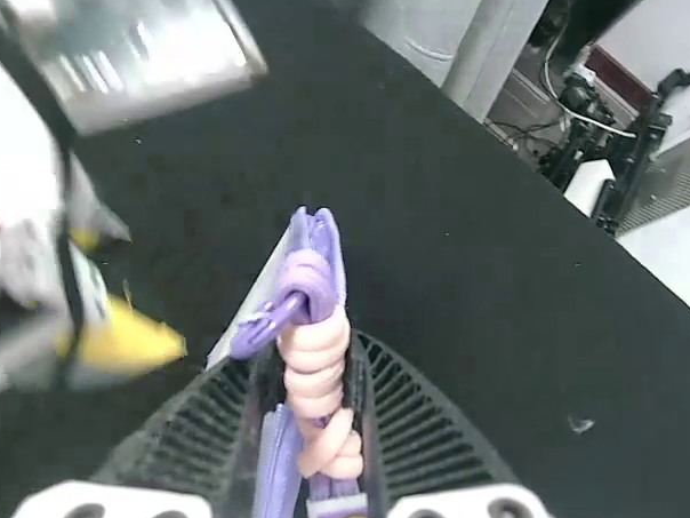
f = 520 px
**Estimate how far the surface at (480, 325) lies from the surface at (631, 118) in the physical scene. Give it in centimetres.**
112.9

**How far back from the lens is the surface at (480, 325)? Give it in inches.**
15.9

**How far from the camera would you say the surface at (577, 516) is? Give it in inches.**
15.1

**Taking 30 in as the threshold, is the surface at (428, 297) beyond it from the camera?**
no

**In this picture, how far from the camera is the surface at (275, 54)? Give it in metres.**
0.422

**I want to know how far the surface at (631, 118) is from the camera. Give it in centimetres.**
127.9

